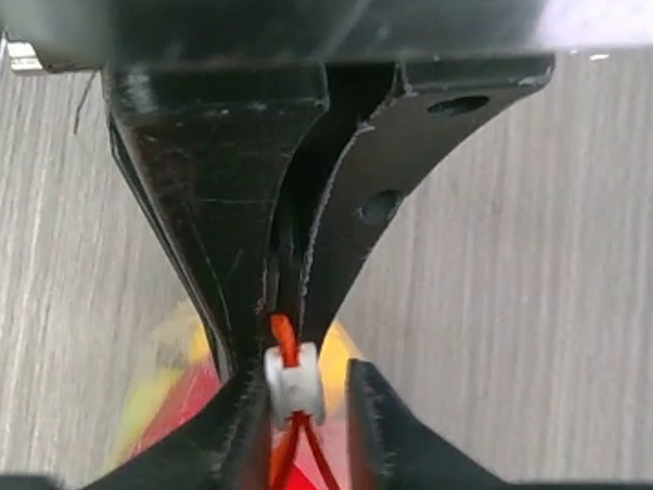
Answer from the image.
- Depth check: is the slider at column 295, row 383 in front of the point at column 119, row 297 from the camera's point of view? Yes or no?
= yes
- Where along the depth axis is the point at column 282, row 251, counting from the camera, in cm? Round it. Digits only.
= 13
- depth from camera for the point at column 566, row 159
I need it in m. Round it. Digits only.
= 0.43
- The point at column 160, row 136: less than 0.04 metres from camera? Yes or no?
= no
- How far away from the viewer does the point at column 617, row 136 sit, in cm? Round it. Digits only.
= 44
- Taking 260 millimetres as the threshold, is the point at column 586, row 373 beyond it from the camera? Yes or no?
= yes
